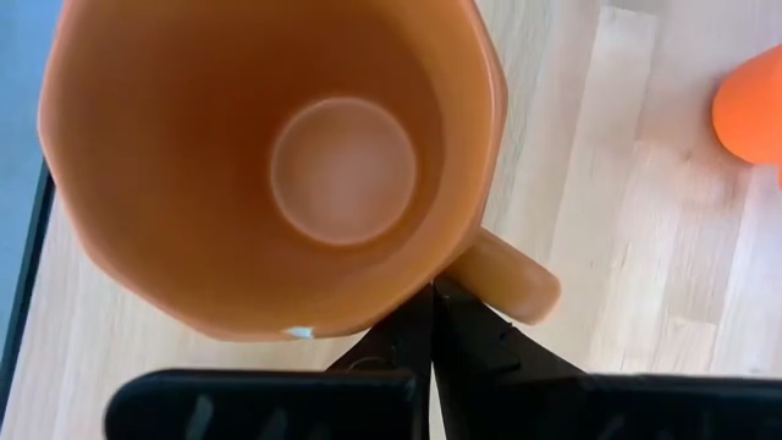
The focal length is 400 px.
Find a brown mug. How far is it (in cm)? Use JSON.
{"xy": [270, 159], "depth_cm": 15.8}
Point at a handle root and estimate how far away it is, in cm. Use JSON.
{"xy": [471, 264], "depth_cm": 10.0}
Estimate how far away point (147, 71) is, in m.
0.103
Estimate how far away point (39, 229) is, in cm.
30.7
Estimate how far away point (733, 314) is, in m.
0.310
